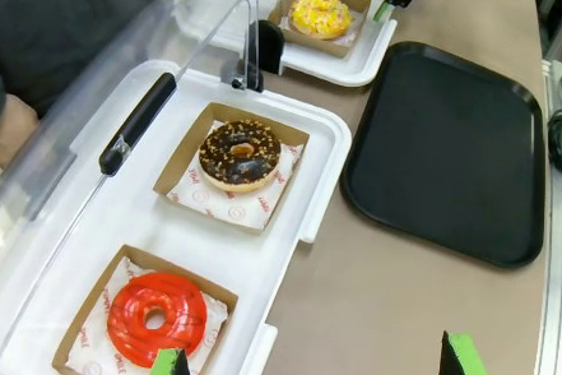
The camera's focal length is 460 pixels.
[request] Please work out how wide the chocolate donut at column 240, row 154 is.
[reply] About 9.0 centimeters
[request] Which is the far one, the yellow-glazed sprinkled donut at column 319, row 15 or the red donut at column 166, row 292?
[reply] The yellow-glazed sprinkled donut
